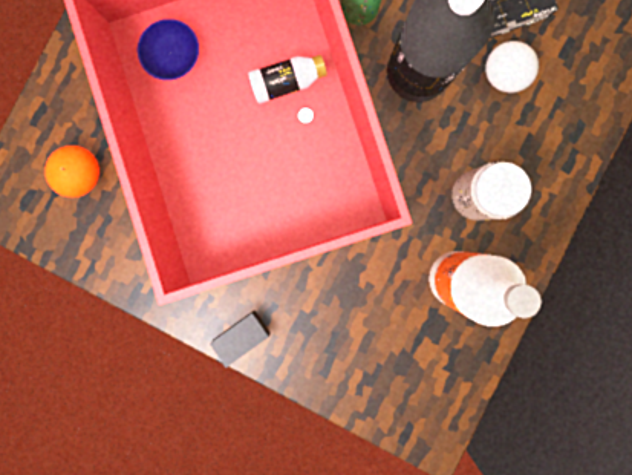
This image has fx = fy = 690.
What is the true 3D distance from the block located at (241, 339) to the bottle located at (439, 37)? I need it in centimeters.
45.7
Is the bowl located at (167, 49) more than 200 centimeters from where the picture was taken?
no
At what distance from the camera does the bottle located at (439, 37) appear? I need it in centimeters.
69.3
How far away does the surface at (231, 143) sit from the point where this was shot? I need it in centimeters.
94.7
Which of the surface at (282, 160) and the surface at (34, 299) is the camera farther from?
surface at (34, 299)
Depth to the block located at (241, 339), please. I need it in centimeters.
91.1
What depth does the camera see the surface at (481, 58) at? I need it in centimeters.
95.0
